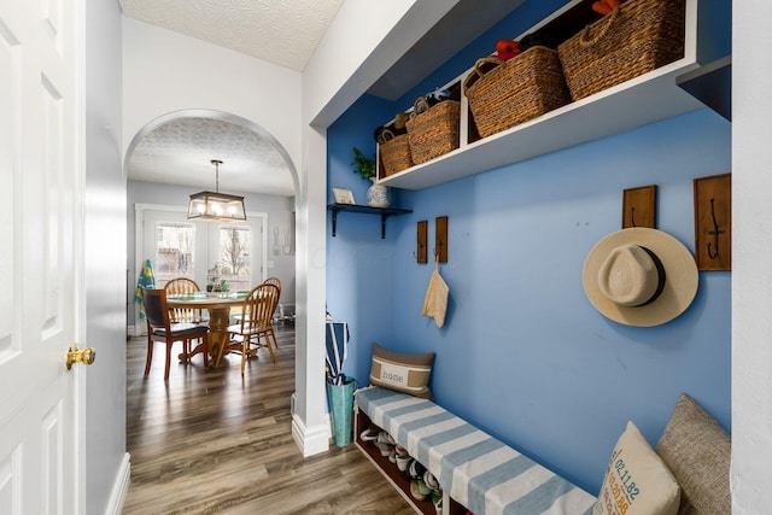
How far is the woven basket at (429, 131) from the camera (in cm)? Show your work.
Endpoints: (421, 97), (421, 164)
True size ≈ 33.1 cm
Size in the image = 164 − 97 = 67 px
Focal length ≈ 330 px
Distance = focal length × true size ÷ size in the image = 330 × 33.1 ÷ 67 = 163.0 cm
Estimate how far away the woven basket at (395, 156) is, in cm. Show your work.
Endpoints: (387, 129), (387, 177)
True size ≈ 28.6 cm
Size in the image = 177 − 129 = 48 px
Distance = focal length × true size ÷ size in the image = 330 × 28.6 ÷ 48 = 196.6 cm
